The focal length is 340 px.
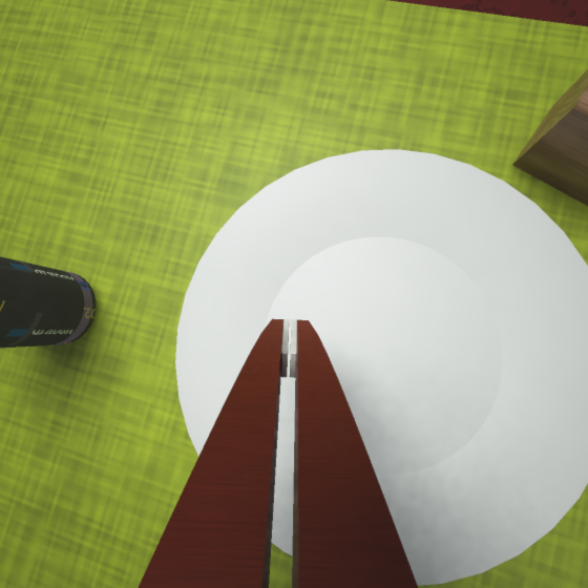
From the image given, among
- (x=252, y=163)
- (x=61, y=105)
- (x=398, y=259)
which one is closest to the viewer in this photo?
(x=398, y=259)

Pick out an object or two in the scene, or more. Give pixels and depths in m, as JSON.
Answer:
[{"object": "plate", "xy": [412, 343], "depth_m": 0.212}]

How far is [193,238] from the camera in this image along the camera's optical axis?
24.2cm

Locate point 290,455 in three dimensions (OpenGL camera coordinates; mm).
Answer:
(-2, -101, -211)

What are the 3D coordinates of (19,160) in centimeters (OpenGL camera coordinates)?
(-21.8, 10.6, -26.7)

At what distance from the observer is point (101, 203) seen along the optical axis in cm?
25.4

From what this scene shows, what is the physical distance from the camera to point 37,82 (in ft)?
0.895

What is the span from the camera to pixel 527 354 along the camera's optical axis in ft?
0.657

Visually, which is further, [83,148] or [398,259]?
[83,148]

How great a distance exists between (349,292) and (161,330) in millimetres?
134

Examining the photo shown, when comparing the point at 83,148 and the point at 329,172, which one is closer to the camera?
the point at 329,172

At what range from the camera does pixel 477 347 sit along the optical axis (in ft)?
0.681

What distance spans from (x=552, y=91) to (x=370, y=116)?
0.393ft

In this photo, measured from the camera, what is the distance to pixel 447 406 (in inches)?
8.11

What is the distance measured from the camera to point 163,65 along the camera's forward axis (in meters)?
0.261

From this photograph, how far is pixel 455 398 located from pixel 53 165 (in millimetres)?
336

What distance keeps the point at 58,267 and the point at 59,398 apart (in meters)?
0.096

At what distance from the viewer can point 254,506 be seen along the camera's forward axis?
2.61 inches
